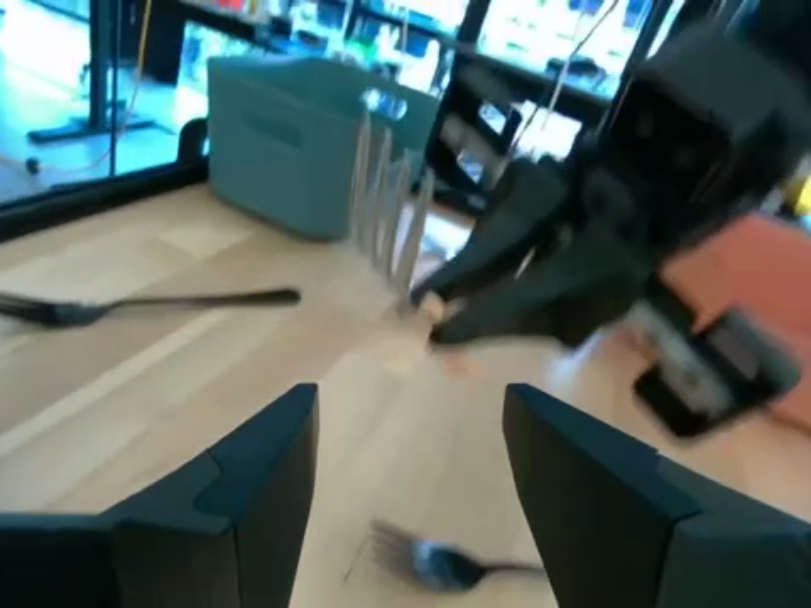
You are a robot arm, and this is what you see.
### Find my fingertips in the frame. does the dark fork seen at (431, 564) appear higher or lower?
In the frame, the dark fork seen at (431, 564) appears lower than the fingertips.

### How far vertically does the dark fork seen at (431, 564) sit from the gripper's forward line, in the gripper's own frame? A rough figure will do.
14 cm down in the wrist view.

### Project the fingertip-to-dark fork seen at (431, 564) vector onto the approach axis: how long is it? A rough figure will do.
Around 10 cm forward.

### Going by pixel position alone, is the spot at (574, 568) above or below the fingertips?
In the 2D image, the spot at (574, 568) is below the fingertips.

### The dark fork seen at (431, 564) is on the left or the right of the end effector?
My answer: right.

